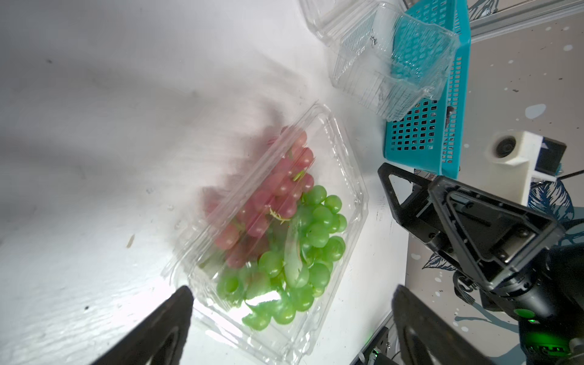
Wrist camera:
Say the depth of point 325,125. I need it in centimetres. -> Approximately 28.0 cm
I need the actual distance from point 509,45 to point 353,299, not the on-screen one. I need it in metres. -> Approximately 0.702 m
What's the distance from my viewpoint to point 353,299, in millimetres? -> Approximately 381 mm
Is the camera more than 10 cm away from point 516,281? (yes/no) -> Yes
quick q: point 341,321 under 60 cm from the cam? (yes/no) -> Yes
